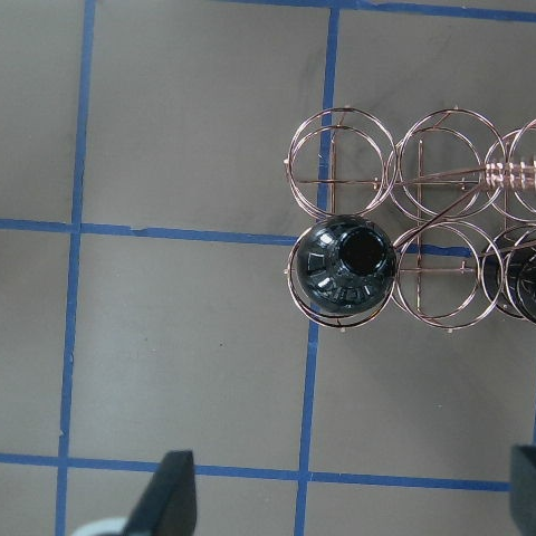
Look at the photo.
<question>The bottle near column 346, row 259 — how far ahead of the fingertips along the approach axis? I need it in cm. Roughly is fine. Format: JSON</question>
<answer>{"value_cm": 11}</answer>
